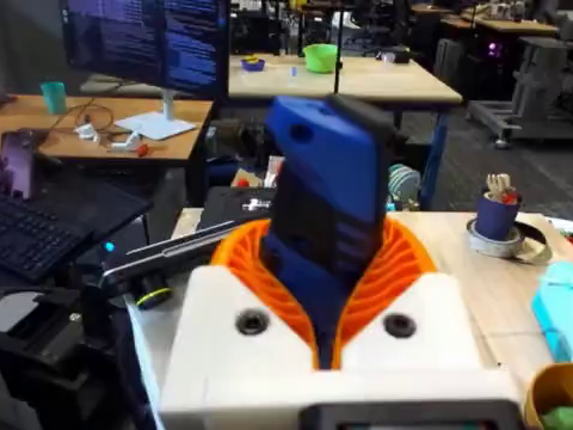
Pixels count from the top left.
[request] Next, the distance between the surface at column 182, row 166 and the surface at column 454, row 61.
a: 2.65 m
b: 5.33 m
c: 3.75 m
d: 7.56 m
[reply] c
[request] I need to know which of the surface at column 202, row 35 and the surface at column 521, row 306 is farther from the camera.
a: the surface at column 521, row 306
b: the surface at column 202, row 35
[reply] b
[request] Need depth of the surface at column 2, row 296 from the camera.
a: 0.38 m
b: 0.23 m
[reply] a
